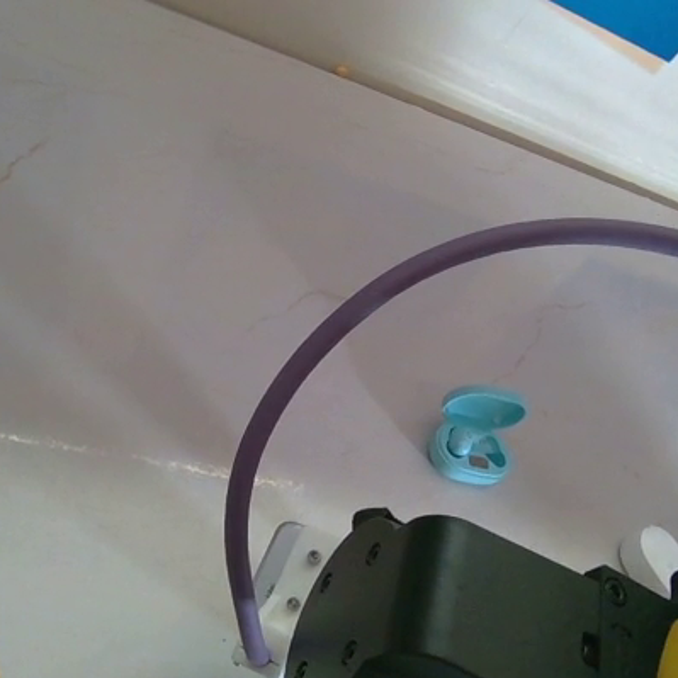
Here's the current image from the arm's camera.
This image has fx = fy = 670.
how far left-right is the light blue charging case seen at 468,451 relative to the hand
Should be 97mm to the right.
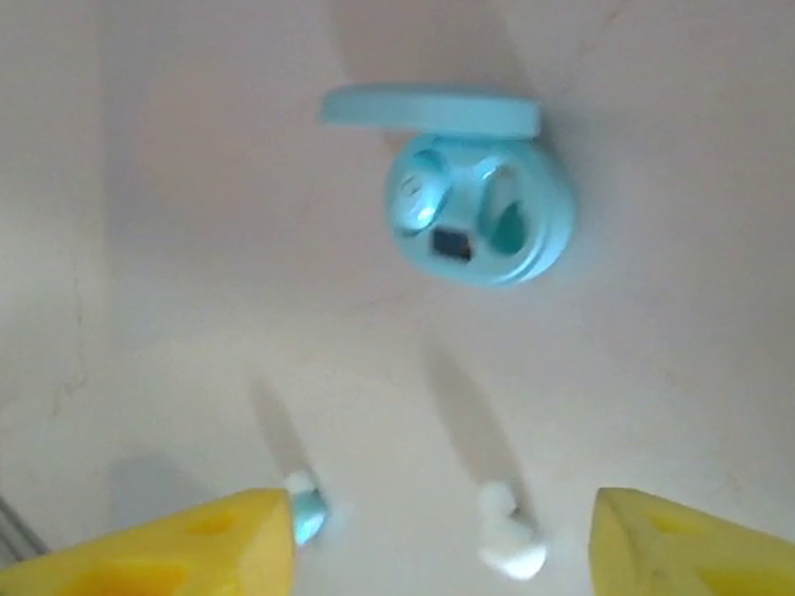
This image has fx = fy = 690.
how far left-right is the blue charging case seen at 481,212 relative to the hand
Should be 10mm to the right.
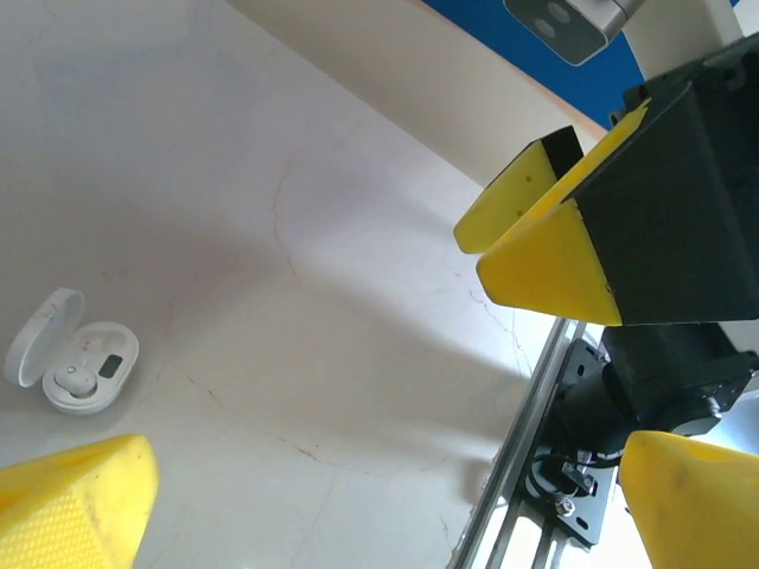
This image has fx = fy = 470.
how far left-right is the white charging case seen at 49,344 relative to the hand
Should be 191mm to the left.
